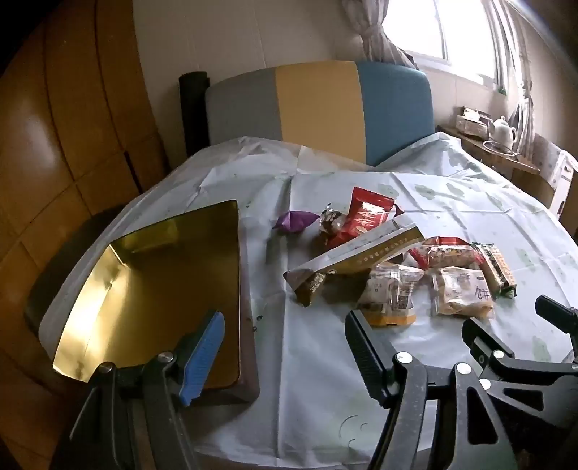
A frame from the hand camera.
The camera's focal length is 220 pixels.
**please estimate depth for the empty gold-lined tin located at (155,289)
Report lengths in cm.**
28.8

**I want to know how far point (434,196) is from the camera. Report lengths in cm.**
38.0

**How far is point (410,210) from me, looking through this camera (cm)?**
35.4

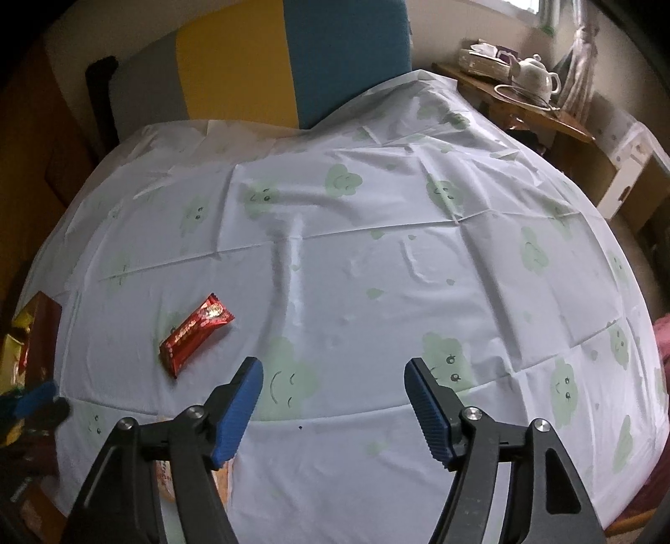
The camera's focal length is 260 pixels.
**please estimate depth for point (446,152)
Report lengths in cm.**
30.9

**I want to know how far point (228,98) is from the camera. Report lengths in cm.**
60.6

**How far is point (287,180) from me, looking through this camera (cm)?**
30.1

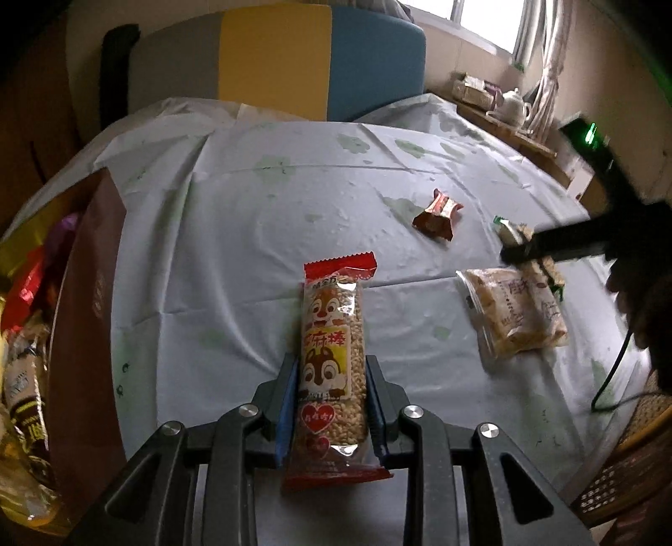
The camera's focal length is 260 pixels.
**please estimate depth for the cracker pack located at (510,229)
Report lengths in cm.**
21.6

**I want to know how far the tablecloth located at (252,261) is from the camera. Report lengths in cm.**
16.7

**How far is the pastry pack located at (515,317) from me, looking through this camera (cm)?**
14.2

